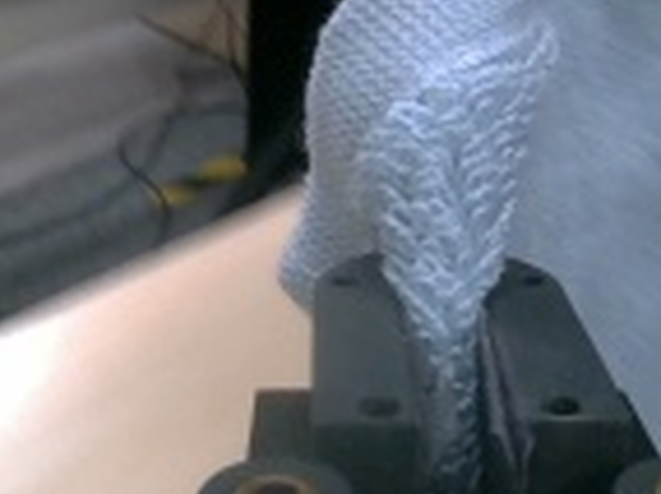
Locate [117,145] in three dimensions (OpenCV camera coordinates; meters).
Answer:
(-0.416, -0.198, 1.969)

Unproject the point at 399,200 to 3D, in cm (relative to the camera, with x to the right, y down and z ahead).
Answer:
(0.7, -0.5, 10.2)

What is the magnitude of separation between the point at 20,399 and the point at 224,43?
195.7cm

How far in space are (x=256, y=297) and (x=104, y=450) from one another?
0.416ft

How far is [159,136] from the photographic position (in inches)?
79.49

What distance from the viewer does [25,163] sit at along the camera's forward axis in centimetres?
186.9

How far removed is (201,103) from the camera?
214.7cm

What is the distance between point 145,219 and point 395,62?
168.4cm

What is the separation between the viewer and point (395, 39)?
11.2 centimetres

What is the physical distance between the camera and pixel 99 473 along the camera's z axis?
1.350 feet

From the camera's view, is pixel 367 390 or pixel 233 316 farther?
pixel 233 316

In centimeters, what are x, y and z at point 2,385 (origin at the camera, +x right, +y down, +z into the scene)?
(-14.7, 6.2, 44.8)

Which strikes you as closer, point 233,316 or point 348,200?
point 348,200

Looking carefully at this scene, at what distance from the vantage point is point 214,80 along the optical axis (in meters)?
2.223

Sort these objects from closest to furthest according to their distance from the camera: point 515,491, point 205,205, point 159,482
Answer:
1. point 515,491
2. point 159,482
3. point 205,205

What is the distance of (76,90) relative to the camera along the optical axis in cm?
212.3

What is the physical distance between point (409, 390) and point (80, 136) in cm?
197.2

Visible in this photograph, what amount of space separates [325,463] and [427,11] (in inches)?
2.23

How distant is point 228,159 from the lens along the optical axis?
196.5cm

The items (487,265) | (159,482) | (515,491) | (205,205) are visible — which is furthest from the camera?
(205,205)

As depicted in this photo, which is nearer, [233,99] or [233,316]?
[233,316]

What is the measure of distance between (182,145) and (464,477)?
1.937 meters

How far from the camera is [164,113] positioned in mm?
2092
